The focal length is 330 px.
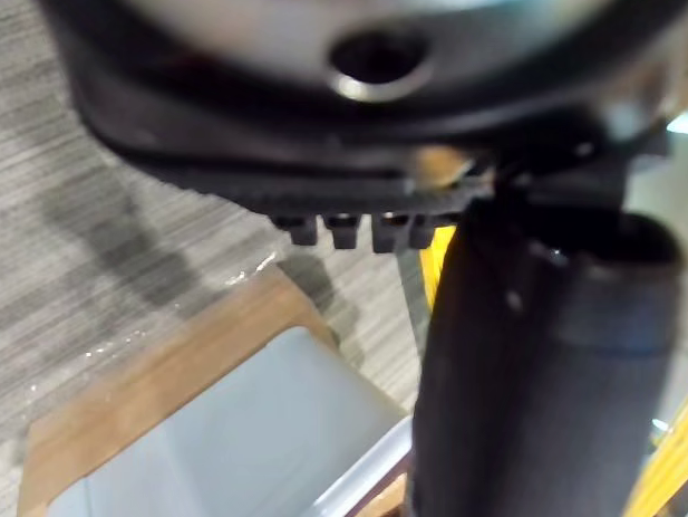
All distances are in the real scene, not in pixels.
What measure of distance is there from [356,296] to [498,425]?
1.005 metres

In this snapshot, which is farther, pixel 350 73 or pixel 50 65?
pixel 50 65

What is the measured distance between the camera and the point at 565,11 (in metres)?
0.039

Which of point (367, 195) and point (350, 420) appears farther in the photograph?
point (350, 420)

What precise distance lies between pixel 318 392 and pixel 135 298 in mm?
462

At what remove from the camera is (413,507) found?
6.8 cm

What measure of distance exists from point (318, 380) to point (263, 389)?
0.088 meters

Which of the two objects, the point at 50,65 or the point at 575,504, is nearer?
the point at 575,504

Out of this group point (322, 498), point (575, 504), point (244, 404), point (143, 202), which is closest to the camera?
point (575, 504)

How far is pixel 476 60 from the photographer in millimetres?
43

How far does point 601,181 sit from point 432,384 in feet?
0.140

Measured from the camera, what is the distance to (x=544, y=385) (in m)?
0.043

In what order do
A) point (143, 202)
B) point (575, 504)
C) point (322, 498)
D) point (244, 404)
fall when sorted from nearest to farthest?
point (575, 504), point (322, 498), point (244, 404), point (143, 202)

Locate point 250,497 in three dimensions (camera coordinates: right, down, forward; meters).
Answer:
(-0.105, 0.268, 0.363)

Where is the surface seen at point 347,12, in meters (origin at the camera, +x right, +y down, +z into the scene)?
(0.000, -0.028, 0.039)

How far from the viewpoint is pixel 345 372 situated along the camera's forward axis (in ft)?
1.444

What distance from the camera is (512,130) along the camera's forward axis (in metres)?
0.046

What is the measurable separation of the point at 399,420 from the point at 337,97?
15.03 inches

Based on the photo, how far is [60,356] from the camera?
25.35 inches

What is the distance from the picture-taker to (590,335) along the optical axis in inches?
1.56

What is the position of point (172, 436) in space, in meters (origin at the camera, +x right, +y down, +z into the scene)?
(-0.248, 0.257, 0.479)

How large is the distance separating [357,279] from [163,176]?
3.173ft

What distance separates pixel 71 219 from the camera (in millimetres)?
567
